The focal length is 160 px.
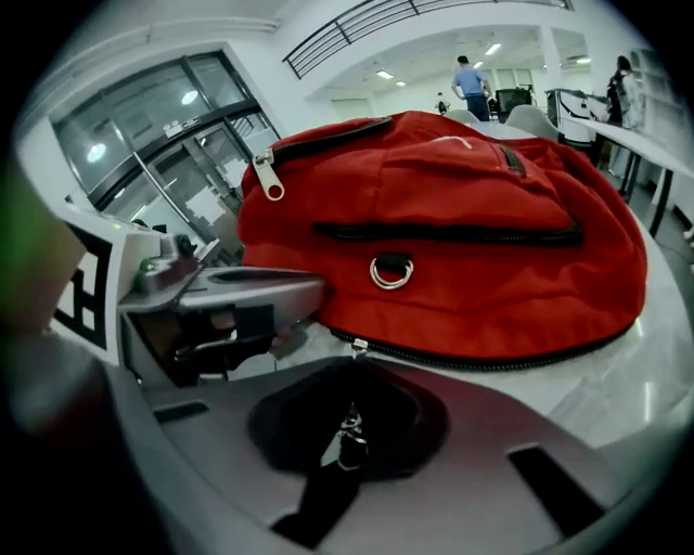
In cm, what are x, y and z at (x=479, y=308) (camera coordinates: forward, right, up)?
(8.4, 7.7, -2.0)

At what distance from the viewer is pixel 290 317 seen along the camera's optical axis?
10.3 centimetres

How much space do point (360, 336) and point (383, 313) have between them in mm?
23

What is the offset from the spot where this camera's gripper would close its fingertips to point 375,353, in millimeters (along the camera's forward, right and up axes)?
(0, 23, -1)

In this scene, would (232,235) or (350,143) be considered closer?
(350,143)

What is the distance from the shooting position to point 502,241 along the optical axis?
8.7 cm

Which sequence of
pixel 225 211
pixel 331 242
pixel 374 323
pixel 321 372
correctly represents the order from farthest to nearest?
1. pixel 225 211
2. pixel 331 242
3. pixel 374 323
4. pixel 321 372

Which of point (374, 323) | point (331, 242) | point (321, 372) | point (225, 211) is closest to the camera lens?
point (321, 372)

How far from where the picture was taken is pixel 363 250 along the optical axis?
0.133m

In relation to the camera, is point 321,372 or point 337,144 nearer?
point 321,372

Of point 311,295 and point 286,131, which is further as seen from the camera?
point 286,131

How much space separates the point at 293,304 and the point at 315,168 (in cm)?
9.9

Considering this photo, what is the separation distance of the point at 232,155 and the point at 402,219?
362.6 cm

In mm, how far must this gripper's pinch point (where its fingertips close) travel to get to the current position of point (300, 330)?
63

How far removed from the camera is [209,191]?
1.986 meters

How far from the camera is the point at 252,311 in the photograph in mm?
83

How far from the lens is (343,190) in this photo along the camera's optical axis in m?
0.108

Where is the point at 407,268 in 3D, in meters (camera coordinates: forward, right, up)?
(0.117, 0.040, 0.006)

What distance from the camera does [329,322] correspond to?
126 mm

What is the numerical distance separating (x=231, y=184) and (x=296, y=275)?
3.353m

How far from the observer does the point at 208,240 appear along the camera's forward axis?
82.14 inches

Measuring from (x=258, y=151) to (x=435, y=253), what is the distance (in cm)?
386.7

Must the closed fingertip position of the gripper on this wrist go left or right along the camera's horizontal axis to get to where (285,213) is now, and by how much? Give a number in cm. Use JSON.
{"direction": "left", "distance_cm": 4.7}

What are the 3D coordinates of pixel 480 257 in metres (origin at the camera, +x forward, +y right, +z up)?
(0.096, 0.088, 0.013)

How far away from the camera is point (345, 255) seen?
137 millimetres

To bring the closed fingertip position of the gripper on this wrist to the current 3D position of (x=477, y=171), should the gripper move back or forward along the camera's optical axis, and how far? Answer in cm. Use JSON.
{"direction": "back", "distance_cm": 2.4}
